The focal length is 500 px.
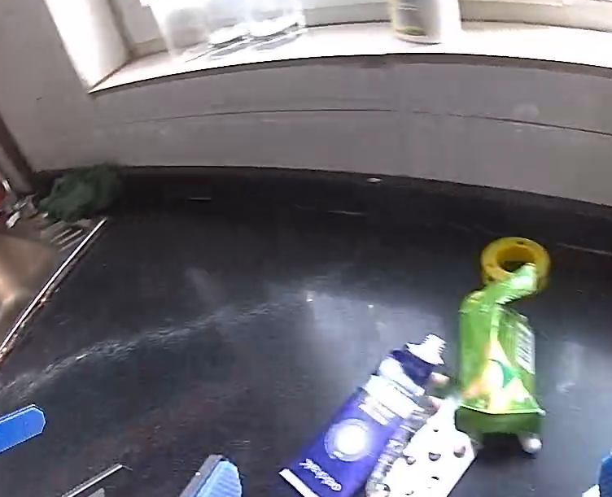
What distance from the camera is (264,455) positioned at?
354 millimetres

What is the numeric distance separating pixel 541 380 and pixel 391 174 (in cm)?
25.5

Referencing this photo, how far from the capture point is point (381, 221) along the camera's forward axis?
0.513m

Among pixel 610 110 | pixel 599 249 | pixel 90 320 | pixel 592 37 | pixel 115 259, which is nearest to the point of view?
pixel 610 110

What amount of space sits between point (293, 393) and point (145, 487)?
150 millimetres

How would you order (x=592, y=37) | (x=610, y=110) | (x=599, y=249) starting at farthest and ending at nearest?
1. (x=599, y=249)
2. (x=592, y=37)
3. (x=610, y=110)

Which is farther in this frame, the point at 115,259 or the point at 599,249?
the point at 115,259

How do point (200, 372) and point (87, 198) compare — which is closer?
point (200, 372)

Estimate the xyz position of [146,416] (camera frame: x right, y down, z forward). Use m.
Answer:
(-0.150, 0.143, 0.418)

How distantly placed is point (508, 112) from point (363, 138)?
0.148 meters

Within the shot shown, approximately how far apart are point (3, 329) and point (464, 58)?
0.647 m

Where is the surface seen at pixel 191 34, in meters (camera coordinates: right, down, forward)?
(-0.146, -0.254, 0.547)

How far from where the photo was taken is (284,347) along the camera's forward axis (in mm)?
425

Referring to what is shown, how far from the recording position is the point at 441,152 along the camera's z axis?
446 millimetres

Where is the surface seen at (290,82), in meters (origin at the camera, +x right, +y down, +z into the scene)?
(-0.021, -0.164, 0.476)

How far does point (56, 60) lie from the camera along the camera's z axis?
63.0 centimetres

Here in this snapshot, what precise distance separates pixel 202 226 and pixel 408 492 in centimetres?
41.2

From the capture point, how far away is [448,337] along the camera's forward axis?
1.257 feet

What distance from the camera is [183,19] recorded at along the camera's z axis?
535 mm

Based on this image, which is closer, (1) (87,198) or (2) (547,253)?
(2) (547,253)

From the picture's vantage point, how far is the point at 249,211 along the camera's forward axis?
1.964 feet

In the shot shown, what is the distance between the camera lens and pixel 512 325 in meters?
0.343

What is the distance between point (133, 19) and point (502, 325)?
0.633 meters
